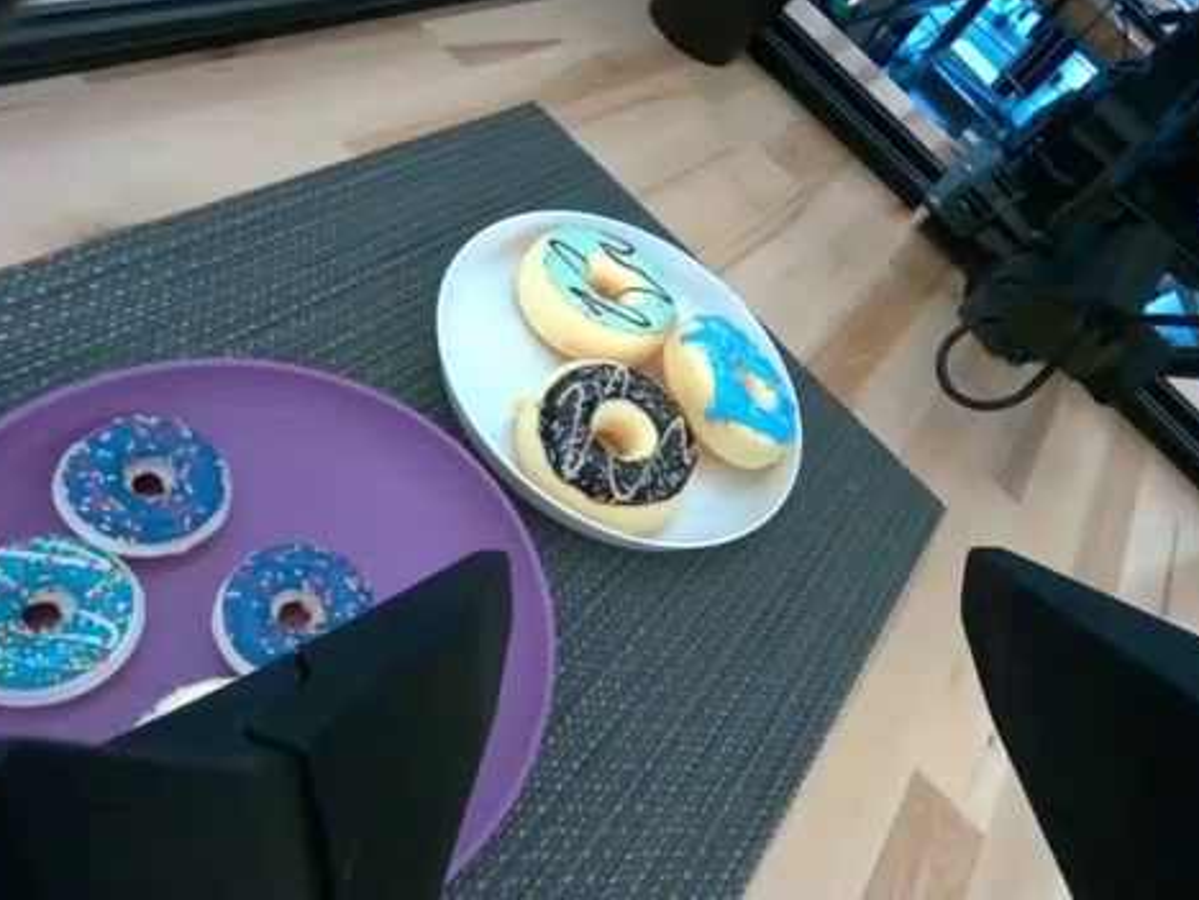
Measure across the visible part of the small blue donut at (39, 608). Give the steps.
True size: about 4.6 cm
Opposite edges: (37, 539), (37, 703)
Size in pixels = 703 - 539 = 164 px
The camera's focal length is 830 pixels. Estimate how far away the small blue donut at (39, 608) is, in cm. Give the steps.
Distance = focal length * true size / size in pixels = 830 * 4.6 / 164 = 23.3 cm
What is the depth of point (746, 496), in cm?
41.1
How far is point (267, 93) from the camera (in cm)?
40.8
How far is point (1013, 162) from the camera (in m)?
0.633
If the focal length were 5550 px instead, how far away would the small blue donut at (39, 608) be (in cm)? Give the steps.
Distance = focal length * true size / size in pixels = 5550 * 4.6 / 164 = 155.7 cm
